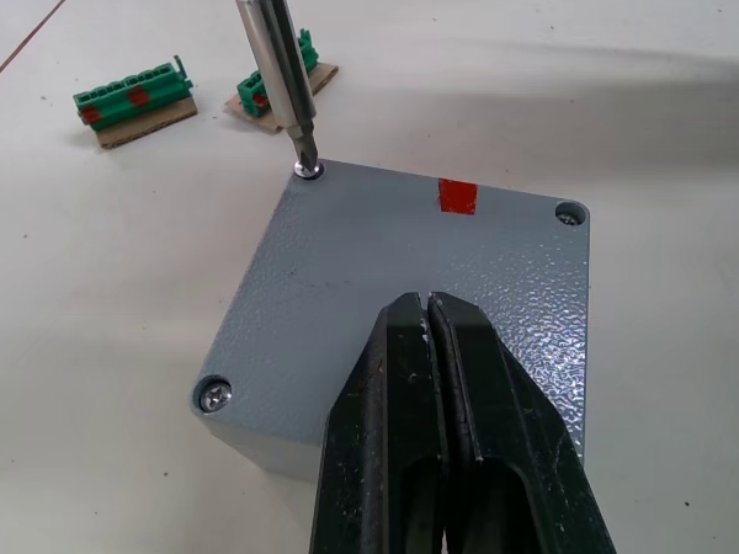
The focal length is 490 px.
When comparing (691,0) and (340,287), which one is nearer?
(340,287)

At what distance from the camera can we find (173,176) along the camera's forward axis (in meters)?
0.202

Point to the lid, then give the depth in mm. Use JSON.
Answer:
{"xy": [403, 272], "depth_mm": 109}

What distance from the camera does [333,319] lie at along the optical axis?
102 mm

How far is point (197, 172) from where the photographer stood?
20.3cm

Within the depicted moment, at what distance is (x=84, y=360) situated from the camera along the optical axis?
0.160 metres

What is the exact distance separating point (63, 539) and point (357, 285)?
110 millimetres

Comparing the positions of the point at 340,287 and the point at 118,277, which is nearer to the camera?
the point at 340,287

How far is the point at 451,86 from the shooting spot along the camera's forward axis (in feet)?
0.750

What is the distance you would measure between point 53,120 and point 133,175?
59 millimetres

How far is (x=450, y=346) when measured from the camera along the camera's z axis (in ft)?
0.257

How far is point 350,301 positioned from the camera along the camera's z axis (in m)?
0.105

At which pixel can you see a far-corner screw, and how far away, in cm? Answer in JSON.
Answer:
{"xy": [308, 169], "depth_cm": 12.3}

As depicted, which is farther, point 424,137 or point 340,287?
point 424,137

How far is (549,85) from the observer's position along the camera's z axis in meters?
0.229

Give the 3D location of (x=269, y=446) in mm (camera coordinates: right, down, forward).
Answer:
(-20, 34, 98)

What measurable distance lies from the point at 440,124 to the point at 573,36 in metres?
0.103

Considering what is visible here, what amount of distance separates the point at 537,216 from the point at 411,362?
0.063 metres

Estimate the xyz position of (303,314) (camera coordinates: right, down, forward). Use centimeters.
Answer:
(-1.4, 0.8, 10.3)
